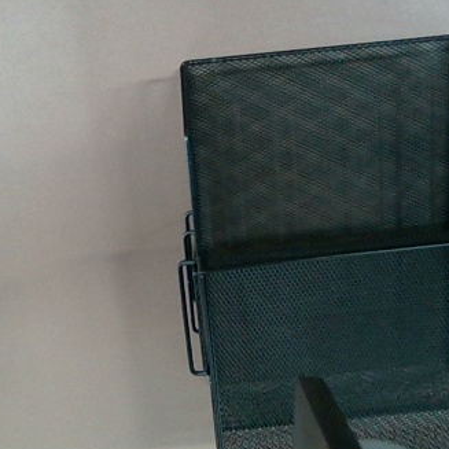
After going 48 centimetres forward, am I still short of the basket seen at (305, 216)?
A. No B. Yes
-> A
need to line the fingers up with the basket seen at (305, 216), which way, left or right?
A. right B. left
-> A
